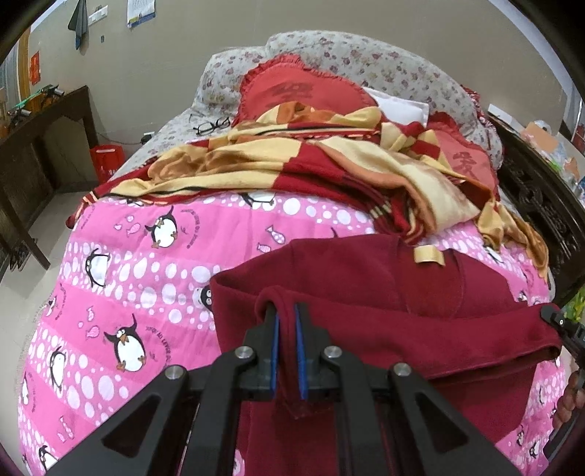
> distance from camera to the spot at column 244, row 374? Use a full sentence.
Relative to the camera, the spot at column 244, row 374 sits at a depth of 6.7 centimetres.
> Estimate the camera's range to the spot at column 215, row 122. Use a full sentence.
The spot at column 215, row 122 has a depth from the camera of 61.9 centimetres.
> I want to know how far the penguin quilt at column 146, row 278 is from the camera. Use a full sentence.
The depth of the penguin quilt at column 146, row 278 is 19.3 centimetres.
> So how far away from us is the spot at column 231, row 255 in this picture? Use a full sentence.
The camera depth at the spot at column 231, row 255 is 21.1 centimetres.
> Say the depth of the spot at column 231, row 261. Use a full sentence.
The camera depth at the spot at column 231, row 261 is 20.7 centimetres.
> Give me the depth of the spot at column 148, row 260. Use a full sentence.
The picture puts the spot at column 148, row 260 at a depth of 20.2 centimetres.
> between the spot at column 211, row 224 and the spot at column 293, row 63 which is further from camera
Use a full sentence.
Of the spot at column 211, row 224 and the spot at column 293, row 63, the more remote from the camera is the spot at column 293, row 63.
